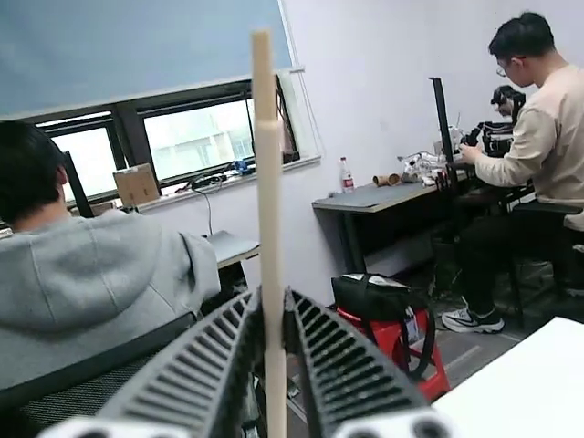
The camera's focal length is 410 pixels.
Of the wooden chopstick @ (265, 182) and pixel (492, 179), the one with the larger depth is pixel (492, 179).
The Euclidean distance from pixel (225, 196) to the wooden chopstick @ (265, 182) measures 211 centimetres.
The picture puts pixel (338, 160) at a depth of 247 centimetres.
Looking at pixel (334, 244) and pixel (134, 320), what sits nearer the lens is pixel (134, 320).
Looking through the camera, pixel (225, 196) is about 220 centimetres away.
The distance between the lens and pixel (224, 224) is 220 centimetres.
